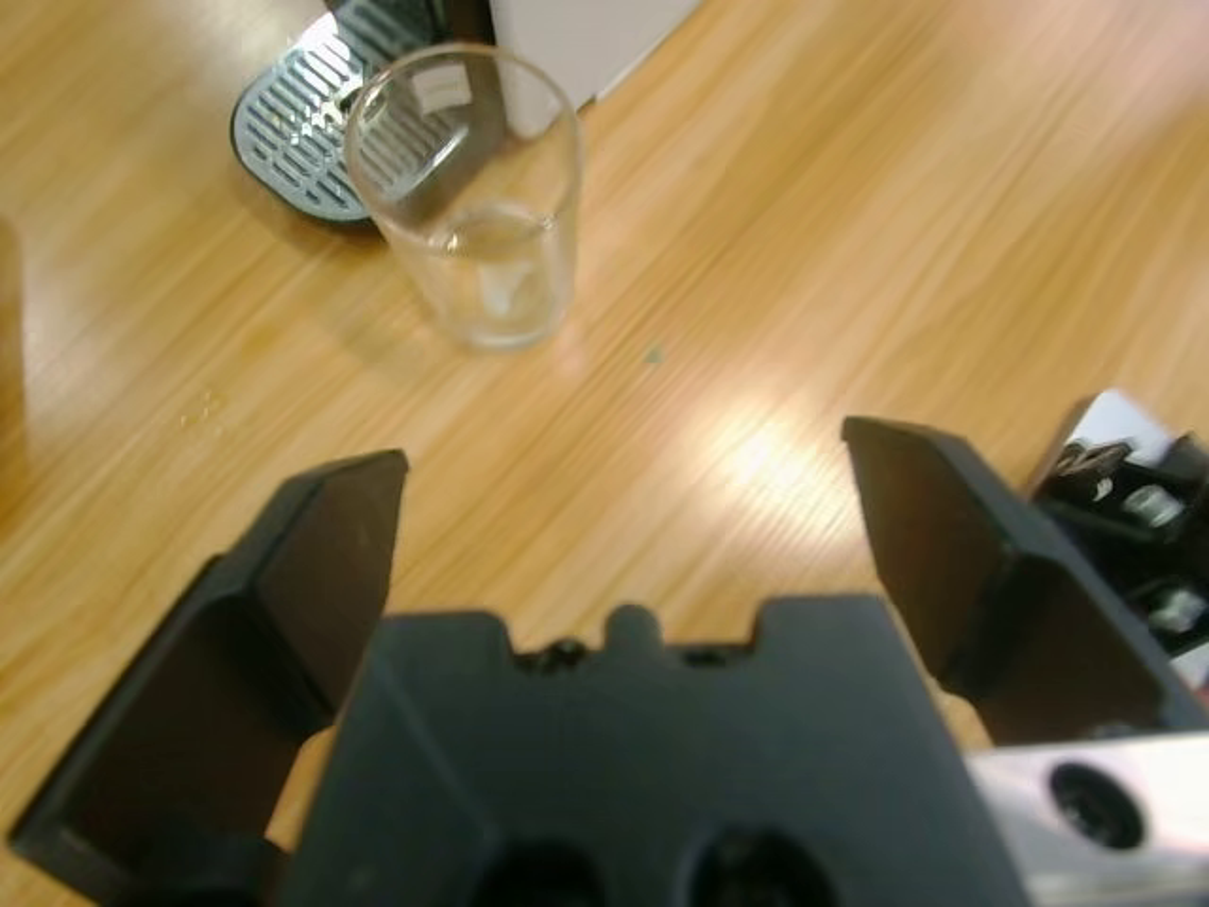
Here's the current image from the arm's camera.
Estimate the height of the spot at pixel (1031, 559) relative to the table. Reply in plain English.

It's 173 mm up.

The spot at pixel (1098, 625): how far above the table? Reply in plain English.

Its height is 179 mm.

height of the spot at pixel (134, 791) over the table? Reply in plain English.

It's 176 mm up.

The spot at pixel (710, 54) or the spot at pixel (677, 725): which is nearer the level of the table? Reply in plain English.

The spot at pixel (710, 54) is lower.

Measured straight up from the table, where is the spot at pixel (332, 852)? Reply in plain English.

It's 194 mm up.

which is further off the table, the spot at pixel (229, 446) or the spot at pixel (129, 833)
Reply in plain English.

It's the spot at pixel (129, 833).

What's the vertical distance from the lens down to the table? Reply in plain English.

The camera is at 240 mm.

